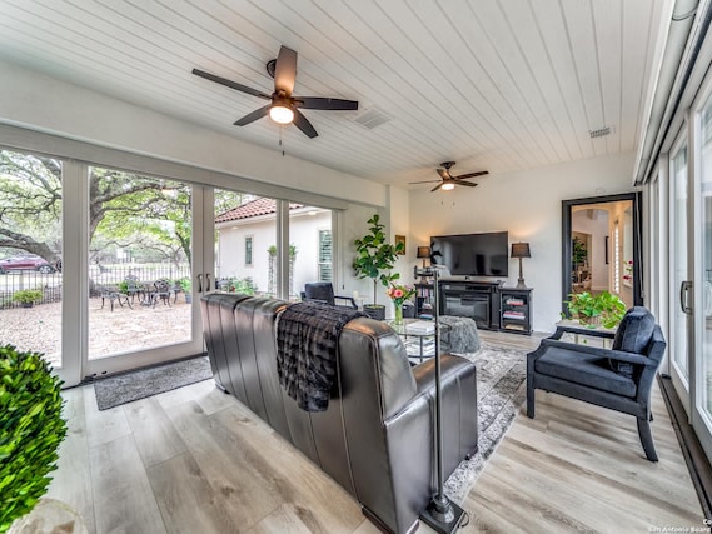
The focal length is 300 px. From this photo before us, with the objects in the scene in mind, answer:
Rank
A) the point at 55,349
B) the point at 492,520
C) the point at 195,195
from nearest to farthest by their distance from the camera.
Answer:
the point at 492,520 → the point at 55,349 → the point at 195,195

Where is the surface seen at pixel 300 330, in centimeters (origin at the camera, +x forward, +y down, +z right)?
(146, 31, -27)

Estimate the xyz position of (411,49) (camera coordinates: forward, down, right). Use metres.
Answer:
(2.27, -1.64, 0.41)

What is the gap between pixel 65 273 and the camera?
2872mm

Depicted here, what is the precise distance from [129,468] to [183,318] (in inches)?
83.5

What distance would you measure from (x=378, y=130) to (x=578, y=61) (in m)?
1.96

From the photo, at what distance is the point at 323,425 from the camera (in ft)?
5.01

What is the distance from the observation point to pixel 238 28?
205cm

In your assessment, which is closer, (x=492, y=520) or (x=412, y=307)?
(x=492, y=520)

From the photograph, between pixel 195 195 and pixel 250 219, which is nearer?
pixel 195 195

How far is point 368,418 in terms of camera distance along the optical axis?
4.07 feet

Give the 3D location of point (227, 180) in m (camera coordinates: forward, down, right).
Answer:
(3.85, -1.10, -1.65)

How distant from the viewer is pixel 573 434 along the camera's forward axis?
2.09m

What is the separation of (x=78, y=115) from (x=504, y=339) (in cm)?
566

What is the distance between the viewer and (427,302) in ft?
19.9

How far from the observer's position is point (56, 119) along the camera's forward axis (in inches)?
103

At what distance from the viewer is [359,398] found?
126 cm

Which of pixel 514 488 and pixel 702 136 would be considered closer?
pixel 514 488

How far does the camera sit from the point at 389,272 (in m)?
6.35

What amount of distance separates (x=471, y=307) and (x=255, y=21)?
4914mm

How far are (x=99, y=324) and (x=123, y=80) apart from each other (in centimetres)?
235

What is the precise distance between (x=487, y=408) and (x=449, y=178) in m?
3.42

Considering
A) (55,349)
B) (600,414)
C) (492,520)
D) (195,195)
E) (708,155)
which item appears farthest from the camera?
(195,195)
